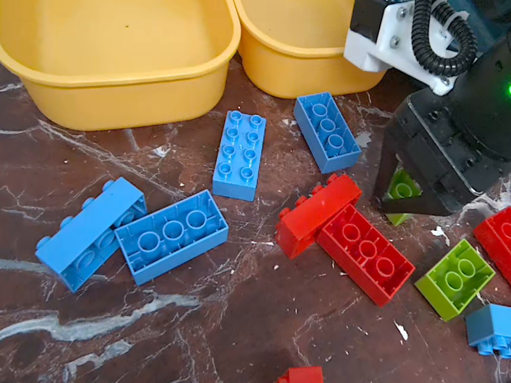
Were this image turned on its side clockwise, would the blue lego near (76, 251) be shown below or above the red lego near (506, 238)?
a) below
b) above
b)
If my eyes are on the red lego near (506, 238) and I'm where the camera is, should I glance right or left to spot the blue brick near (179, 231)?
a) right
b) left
b)
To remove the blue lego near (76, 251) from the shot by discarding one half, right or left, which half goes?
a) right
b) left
b)
